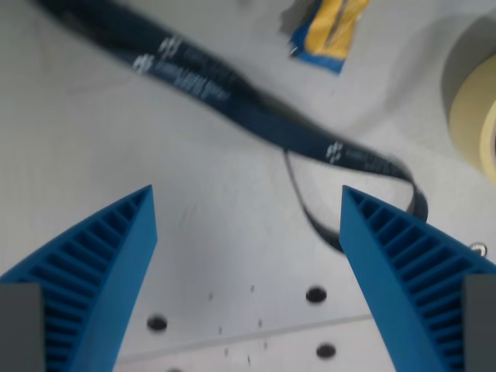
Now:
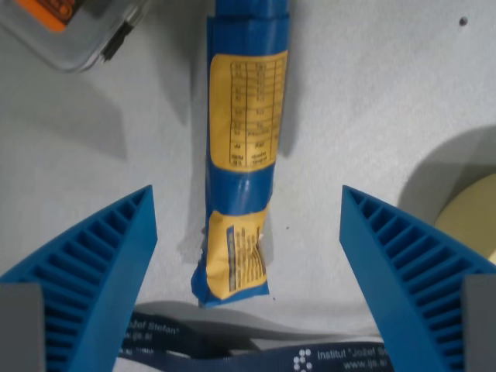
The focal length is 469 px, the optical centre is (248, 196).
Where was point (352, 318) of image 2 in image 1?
[380, 135]
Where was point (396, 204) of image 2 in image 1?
[455, 45]
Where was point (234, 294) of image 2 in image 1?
[322, 55]
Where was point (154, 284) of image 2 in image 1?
[248, 41]
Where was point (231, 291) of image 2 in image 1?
[323, 49]
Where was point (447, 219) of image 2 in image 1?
[487, 68]
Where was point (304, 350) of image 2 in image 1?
[338, 144]
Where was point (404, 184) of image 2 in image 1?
[467, 30]
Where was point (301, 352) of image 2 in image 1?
[336, 144]
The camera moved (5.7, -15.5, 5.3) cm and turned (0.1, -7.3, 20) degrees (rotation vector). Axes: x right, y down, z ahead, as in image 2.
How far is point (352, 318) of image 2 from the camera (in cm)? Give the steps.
In image 1: (380, 135)
Lens distortion: small
With the camera's turn undone = (380, 135) rotated by (-0.1, 7.3, -20) degrees = (415, 79)
Shift in y = 79 − 318 = -239 px
Pixels from centre = 79 − 196 = -117 px
Depth = (focal length × move down − pixels from centre × move ahead) / shift = (469 × (-15.5) − (-117) × 5.3) / (-239) = (-7269.5 − (-620.1)) / (-239) = -6649.4 / (-239) = 27.8 cm
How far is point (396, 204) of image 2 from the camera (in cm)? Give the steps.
In image 1: (455, 45)
Lens distortion: small
With the camera's turn undone = (455, 45) rotated by (-0.1, 7.3, -20) degrees = (460, -39)
Shift in y = -39 − 204 = -243 px
Pixels from centre = -39 − 196 = -235 px
Depth = (focal length × move down − pixels from centre × move ahead) / shift = (469 × (-15.5) − (-235) × 5.3) / (-243) = (-7269.5 − (-1245.5)) / (-243) = -6024 / (-243) = 24.8 cm
